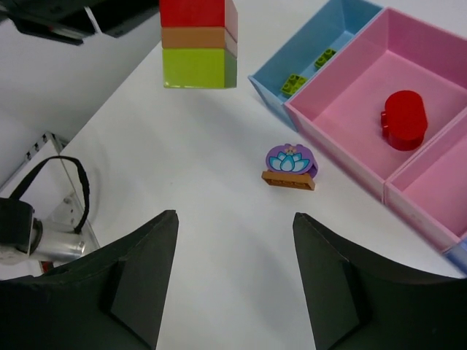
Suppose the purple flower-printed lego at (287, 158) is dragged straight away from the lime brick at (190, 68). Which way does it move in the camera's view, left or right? right
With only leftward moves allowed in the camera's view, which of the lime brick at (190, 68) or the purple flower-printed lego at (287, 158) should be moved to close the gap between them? the purple flower-printed lego
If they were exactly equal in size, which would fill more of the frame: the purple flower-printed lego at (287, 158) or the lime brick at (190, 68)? the lime brick
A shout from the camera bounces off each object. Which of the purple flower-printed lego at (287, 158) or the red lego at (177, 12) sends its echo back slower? the purple flower-printed lego
